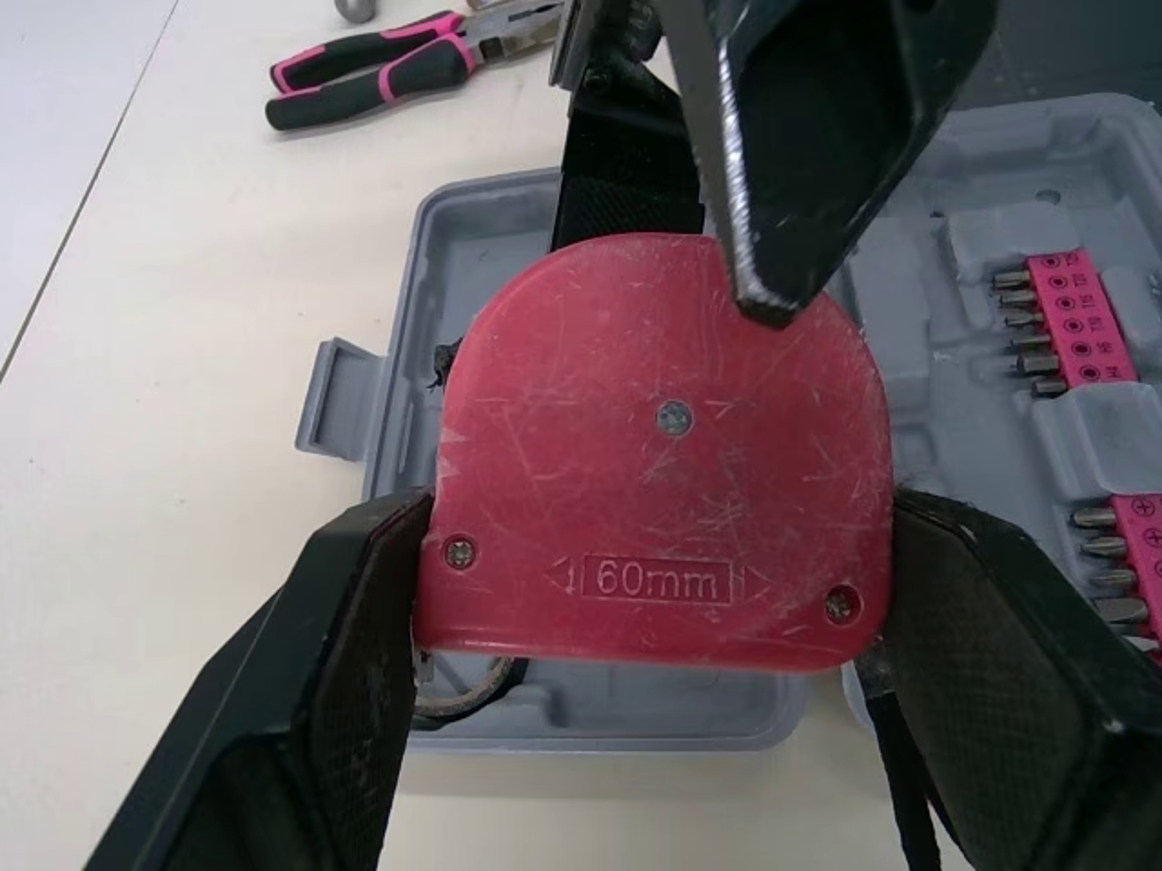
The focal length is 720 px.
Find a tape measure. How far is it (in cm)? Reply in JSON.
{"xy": [663, 483], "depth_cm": 8.7}
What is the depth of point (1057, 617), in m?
0.063
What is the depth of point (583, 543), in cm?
8.6
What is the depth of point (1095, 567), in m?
0.172
